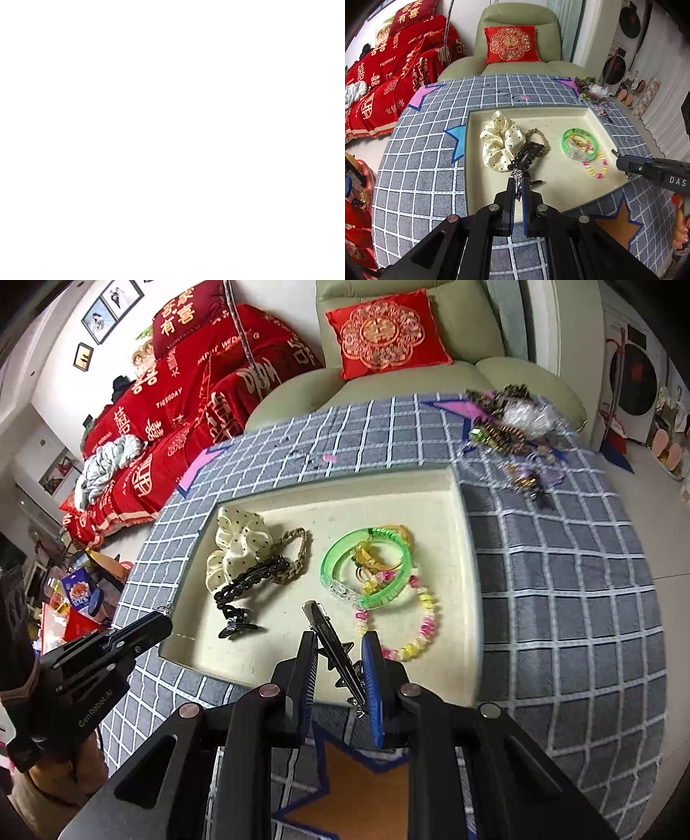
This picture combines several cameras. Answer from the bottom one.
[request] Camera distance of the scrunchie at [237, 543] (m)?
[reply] 0.251 metres.
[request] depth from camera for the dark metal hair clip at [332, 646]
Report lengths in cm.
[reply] 12.5 centimetres.
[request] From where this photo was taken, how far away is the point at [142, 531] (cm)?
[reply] 165.3 centimetres.
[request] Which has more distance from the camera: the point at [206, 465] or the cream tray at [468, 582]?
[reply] The point at [206, 465].
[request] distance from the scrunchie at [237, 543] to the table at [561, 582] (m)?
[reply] 0.305 metres.
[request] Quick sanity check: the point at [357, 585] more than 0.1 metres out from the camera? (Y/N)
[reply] Y.
